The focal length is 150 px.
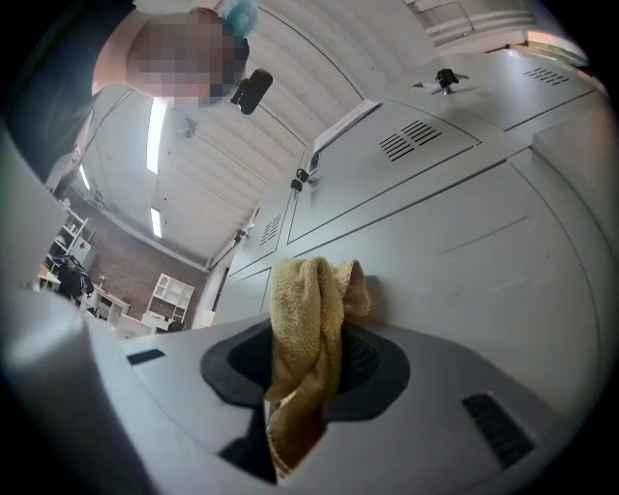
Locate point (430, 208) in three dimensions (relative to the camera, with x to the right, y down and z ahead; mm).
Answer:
(91, -27, 90)

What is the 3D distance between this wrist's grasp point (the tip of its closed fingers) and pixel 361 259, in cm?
6.5

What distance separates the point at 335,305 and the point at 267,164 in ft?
6.13

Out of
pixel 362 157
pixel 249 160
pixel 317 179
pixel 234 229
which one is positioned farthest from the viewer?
pixel 234 229

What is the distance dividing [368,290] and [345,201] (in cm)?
11.1

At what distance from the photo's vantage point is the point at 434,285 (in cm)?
7.0

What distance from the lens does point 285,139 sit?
1.34m

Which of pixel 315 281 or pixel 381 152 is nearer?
pixel 315 281

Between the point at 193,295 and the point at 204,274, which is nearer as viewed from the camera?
the point at 193,295

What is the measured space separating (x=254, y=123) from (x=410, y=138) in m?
1.67

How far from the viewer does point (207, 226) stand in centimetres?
262.6

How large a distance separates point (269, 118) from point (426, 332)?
1.76 meters

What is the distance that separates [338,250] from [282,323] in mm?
90

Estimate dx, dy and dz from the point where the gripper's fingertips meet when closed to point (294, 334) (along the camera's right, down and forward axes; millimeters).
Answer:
(-1, -6, -38)

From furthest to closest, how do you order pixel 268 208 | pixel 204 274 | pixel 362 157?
pixel 204 274, pixel 268 208, pixel 362 157

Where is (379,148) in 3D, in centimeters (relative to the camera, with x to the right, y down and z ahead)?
(9.7, -13.2, 16.9)

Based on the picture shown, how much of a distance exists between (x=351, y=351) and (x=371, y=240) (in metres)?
0.09

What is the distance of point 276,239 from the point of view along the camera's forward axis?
26.9 centimetres

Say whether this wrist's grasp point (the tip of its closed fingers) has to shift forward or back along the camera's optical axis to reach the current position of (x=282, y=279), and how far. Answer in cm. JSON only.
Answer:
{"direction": "back", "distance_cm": 2.7}

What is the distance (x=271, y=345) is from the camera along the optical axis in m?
0.07

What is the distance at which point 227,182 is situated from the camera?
1.79m

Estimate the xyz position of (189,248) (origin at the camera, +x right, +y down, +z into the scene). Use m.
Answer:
(-3.431, 0.146, 3.488)

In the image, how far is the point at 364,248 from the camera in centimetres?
12.1

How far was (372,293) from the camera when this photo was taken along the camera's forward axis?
9.8cm

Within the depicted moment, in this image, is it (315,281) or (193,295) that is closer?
(315,281)

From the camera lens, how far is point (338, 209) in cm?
17.4

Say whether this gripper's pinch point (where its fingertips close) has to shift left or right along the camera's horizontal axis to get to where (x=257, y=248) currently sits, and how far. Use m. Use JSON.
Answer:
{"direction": "left", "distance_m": 0.110}
